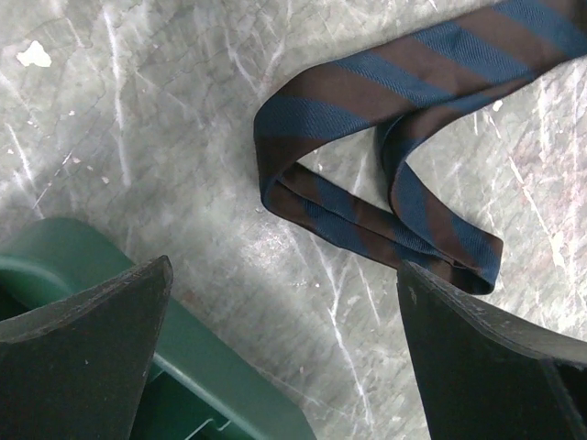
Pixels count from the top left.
Is the fingertip distance to the green divided tray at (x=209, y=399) shorter than 10 centimeters?
[A] No [B] Yes
Answer:
B
